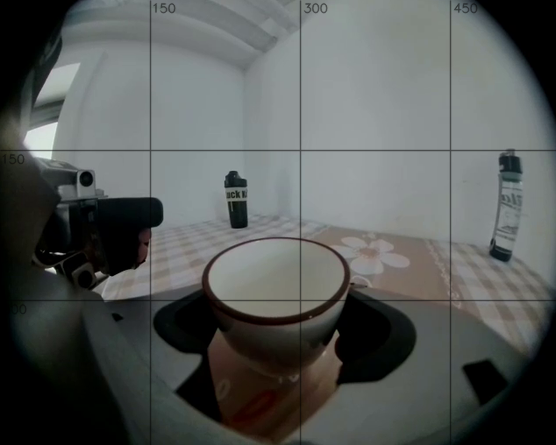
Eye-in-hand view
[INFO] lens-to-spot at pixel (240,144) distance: 760 millimetres
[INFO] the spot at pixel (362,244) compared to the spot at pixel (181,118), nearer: the spot at pixel (362,244)
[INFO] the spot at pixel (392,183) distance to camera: 321 millimetres
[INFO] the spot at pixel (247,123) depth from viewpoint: 702 millimetres
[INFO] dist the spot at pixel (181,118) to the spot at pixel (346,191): 865 millimetres
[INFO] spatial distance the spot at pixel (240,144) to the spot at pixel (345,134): 643 millimetres
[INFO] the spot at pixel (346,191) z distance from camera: 428 millimetres
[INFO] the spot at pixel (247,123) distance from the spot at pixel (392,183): 838 millimetres
